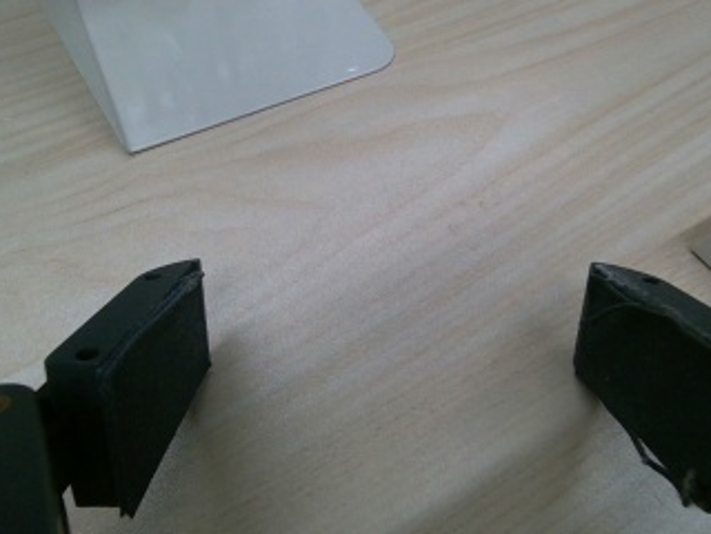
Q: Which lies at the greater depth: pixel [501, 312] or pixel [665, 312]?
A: Pixel [501, 312].
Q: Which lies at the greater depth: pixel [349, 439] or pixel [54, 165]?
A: Pixel [54, 165].
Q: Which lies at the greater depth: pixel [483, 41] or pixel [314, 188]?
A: Pixel [483, 41].
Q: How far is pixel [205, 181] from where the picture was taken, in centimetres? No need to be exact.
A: About 12cm.
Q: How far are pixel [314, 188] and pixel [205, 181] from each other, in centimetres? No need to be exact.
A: About 3cm.
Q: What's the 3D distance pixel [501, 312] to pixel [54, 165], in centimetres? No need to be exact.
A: About 12cm.
